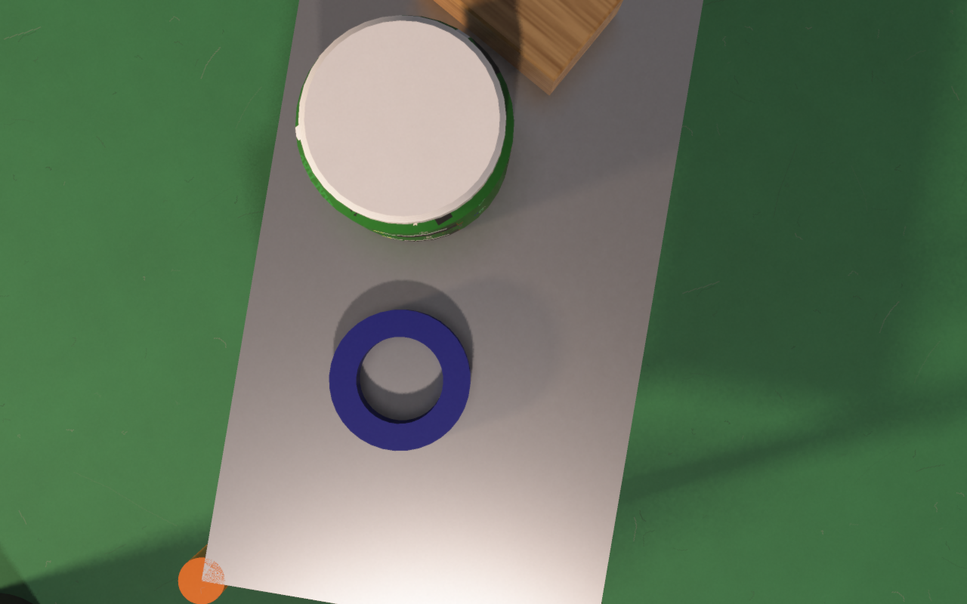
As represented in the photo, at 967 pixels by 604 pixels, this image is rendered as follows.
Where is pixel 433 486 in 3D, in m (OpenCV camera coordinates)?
(-0.019, 0.070, 0.678)

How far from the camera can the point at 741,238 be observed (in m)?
1.10

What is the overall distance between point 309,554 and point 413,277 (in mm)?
112

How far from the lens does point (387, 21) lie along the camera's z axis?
0.56m

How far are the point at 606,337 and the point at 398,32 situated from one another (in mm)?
167

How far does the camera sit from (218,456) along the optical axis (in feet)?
3.62

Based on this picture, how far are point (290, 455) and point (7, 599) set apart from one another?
1.572ft

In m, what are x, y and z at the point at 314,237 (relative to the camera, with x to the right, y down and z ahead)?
(-0.064, -0.024, 0.678)

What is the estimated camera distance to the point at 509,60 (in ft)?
2.19

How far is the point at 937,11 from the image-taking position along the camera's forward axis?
1103mm

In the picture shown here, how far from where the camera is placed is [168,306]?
3.620 feet

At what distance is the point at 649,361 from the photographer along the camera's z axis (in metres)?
1.10

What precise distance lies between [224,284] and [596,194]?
0.47 m

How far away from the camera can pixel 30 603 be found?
110.2cm

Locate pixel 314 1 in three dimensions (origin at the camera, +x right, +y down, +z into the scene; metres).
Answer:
(-0.064, -0.113, 0.678)

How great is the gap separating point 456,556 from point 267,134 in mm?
485

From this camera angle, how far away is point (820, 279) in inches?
43.44

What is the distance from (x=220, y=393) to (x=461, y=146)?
570mm
